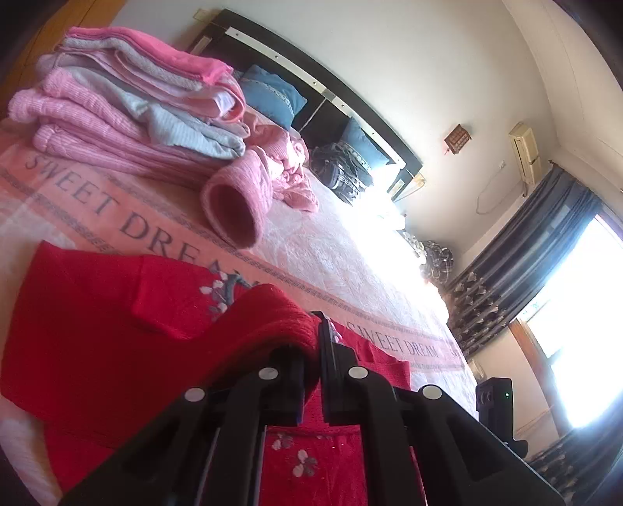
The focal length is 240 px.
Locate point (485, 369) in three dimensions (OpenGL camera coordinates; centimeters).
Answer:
(185.5, -111.9, -185.0)

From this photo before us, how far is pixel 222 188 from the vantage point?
0.967 feet

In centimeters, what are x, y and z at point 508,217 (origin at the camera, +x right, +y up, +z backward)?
(247.2, 59.1, -217.8)

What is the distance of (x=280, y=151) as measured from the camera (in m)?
0.622

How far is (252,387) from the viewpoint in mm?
68

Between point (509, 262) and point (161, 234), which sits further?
point (509, 262)

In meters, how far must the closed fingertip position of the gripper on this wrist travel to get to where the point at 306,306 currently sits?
0.232

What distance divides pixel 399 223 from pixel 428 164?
75.1cm

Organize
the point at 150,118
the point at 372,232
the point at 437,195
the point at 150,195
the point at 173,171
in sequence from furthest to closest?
the point at 437,195
the point at 372,232
the point at 173,171
the point at 150,195
the point at 150,118

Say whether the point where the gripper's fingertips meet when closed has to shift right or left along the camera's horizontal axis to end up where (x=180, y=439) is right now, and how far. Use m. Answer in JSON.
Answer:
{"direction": "left", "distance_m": 0.034}

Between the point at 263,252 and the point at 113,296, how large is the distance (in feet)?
0.822

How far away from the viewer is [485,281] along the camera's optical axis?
7.195 ft

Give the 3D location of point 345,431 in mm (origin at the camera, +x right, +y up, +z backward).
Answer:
(39, -189, -221)

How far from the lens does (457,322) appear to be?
2.306m

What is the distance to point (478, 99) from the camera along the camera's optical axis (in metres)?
1.318

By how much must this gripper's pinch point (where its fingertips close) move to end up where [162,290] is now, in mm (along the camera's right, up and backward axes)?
(-148, 9, -74)

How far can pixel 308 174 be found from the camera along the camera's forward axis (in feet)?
3.499

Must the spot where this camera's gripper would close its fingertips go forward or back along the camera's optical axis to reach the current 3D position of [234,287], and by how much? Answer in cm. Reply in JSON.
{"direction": "forward", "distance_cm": 14.8}

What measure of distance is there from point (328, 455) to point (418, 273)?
1207 mm

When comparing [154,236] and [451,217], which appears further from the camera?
[451,217]

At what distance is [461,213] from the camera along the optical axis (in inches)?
85.61

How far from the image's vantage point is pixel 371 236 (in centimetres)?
103.1

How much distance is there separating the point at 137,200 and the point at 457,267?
315.5cm

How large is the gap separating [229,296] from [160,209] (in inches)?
6.32

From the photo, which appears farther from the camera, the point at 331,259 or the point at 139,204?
the point at 331,259

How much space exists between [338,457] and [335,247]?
1.684 feet

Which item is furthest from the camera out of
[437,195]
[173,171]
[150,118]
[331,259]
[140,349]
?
[437,195]
